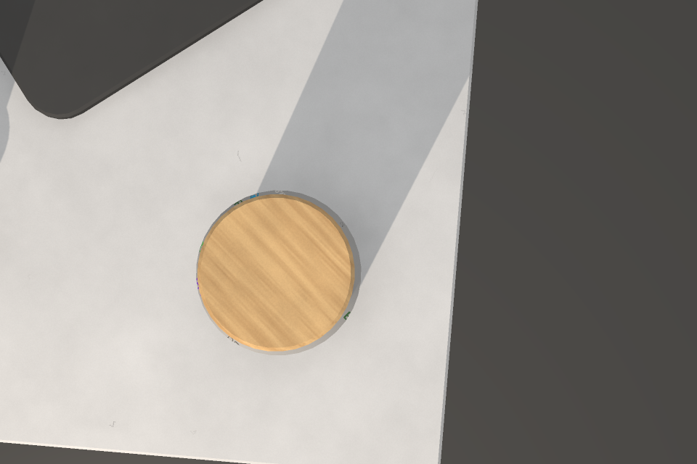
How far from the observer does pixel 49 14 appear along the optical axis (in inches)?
25.71

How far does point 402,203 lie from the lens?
657 mm

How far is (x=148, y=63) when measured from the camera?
65.2 centimetres

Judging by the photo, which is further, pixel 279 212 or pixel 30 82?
pixel 30 82

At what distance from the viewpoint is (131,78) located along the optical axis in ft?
2.141

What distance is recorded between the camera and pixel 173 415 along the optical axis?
652 millimetres

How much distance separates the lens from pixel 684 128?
1.365 m

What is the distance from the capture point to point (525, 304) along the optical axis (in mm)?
1355

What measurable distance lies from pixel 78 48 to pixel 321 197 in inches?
7.50

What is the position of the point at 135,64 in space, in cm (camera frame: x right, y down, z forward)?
(-14.2, -11.2, 65.2)

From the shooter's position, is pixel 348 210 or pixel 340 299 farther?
pixel 348 210

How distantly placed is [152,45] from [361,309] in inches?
8.90

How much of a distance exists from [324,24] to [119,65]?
0.460 feet

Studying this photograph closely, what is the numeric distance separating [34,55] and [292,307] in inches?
11.13

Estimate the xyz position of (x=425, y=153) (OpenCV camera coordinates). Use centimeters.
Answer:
(5.2, -5.3, 65.9)

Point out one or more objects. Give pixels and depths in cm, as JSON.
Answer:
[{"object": "jar", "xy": [278, 272], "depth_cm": 50.3}]

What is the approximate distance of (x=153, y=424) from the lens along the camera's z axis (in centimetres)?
65.1
